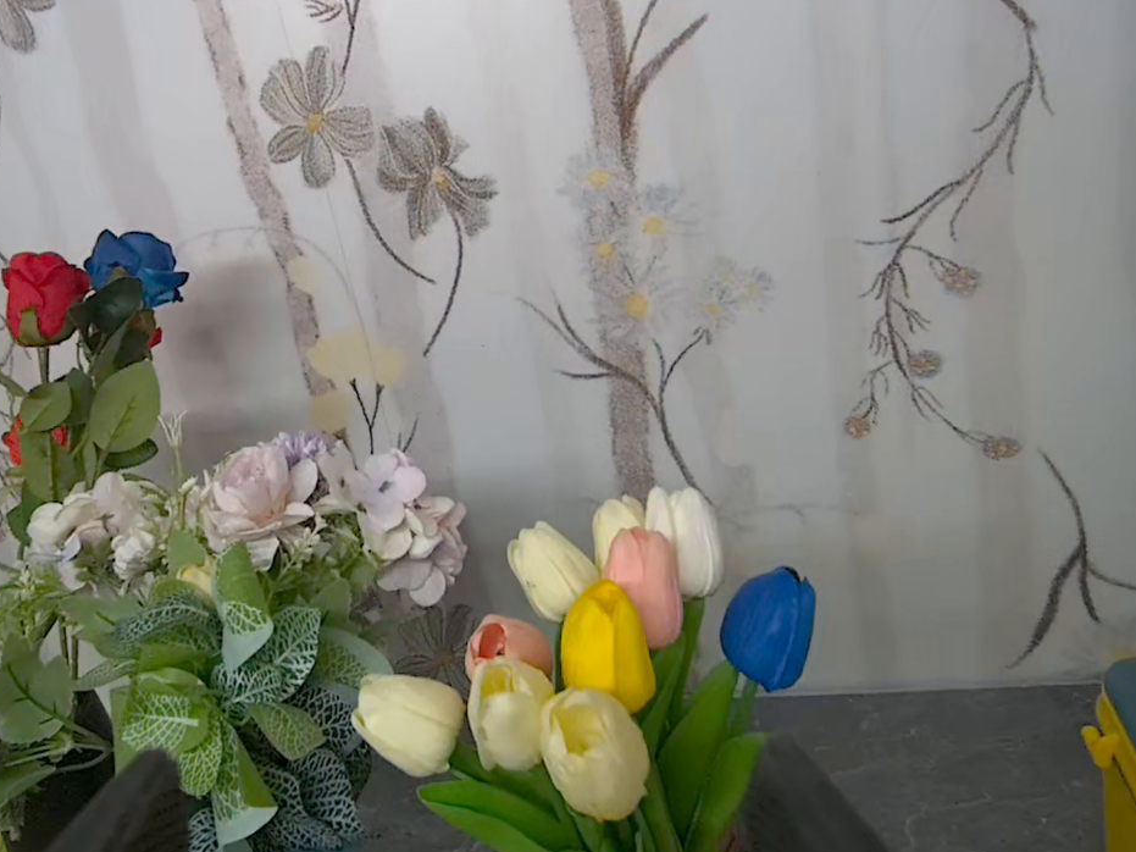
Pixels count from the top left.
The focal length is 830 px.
**Question:** The blue tulip at (769, 618): which way does the bloom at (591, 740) have to move to get there, right or left?
**Answer:** Right

**Question:** Does the bloom have a width larger than 69 millimetres?
**Answer:** No

**Question:** Using the bloom as the origin, is the pink tulip at (639, 568) up or down along the image's vertical axis?
**Answer:** Up

